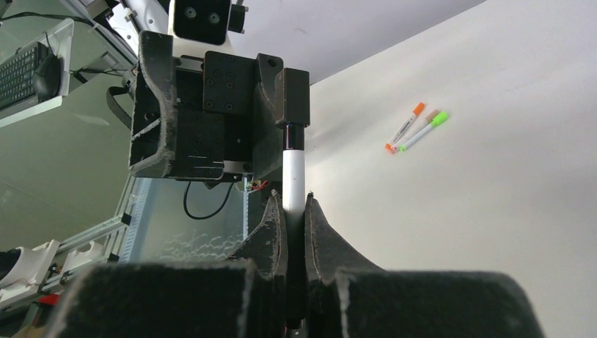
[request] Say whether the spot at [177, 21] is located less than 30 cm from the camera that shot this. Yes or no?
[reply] Yes.
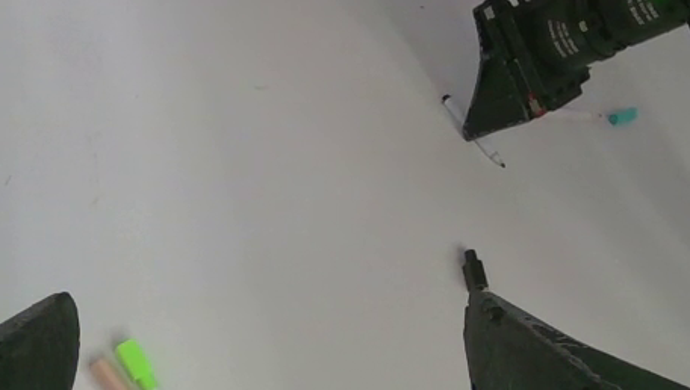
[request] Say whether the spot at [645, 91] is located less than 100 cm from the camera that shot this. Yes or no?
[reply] Yes.
